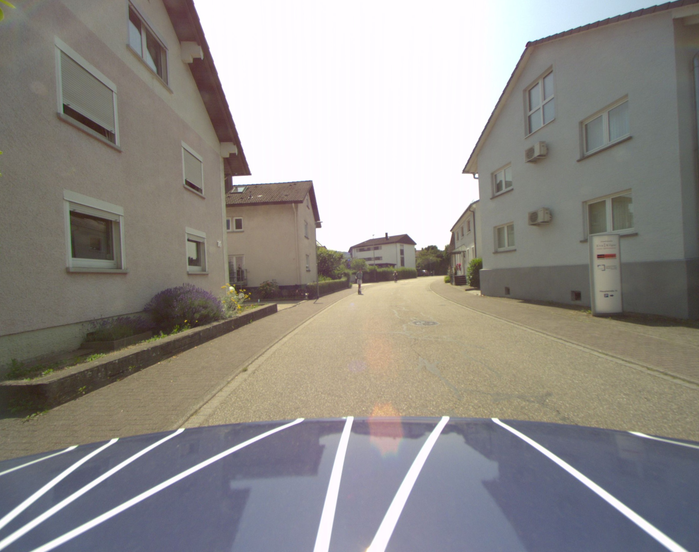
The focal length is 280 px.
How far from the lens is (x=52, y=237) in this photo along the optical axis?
468cm

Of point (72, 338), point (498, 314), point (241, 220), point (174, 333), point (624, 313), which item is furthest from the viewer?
point (241, 220)

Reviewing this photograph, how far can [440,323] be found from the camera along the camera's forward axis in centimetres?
937

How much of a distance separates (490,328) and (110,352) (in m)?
9.11

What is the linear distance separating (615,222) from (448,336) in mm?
6570

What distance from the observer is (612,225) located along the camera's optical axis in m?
8.69

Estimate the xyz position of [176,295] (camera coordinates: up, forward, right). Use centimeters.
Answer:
(-48, 710, -435)

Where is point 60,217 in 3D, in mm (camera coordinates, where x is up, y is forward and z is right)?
(996, 4819, -4930)

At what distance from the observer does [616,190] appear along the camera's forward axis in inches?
331

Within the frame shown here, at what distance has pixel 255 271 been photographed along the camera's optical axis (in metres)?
20.3

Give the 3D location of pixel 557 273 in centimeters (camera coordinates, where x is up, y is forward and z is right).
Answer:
(9, 1045, 772)

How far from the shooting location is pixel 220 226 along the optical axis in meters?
11.1

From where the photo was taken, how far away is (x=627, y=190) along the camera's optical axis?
811 cm

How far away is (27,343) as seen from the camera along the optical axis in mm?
4258

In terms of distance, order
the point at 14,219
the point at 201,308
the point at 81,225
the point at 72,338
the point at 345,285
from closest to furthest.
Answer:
the point at 14,219 < the point at 72,338 < the point at 81,225 < the point at 201,308 < the point at 345,285

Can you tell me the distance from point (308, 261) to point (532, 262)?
54.8 ft

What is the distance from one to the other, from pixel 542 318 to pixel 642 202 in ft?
13.5

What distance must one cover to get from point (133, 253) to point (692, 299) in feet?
43.8

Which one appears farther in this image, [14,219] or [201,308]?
[201,308]

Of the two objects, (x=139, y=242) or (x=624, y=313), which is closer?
(x=139, y=242)

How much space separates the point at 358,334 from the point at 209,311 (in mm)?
3969

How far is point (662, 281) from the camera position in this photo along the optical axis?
7.33m

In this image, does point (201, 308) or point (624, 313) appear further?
point (624, 313)
